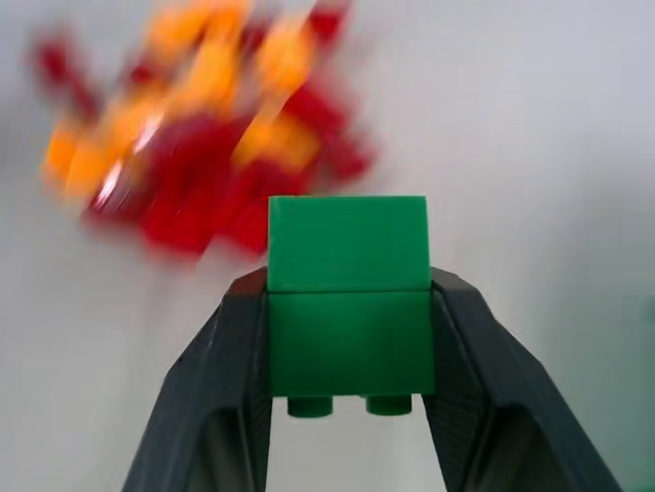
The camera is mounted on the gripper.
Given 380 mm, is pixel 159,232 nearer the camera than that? Yep.
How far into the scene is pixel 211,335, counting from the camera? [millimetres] About 67 mm from the camera.
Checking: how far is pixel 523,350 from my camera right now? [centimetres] 6.5 cm.
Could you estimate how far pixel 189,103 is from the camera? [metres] The depth is 0.259 m.
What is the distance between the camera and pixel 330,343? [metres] The depth is 0.079 m.
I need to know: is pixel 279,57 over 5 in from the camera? Yep.
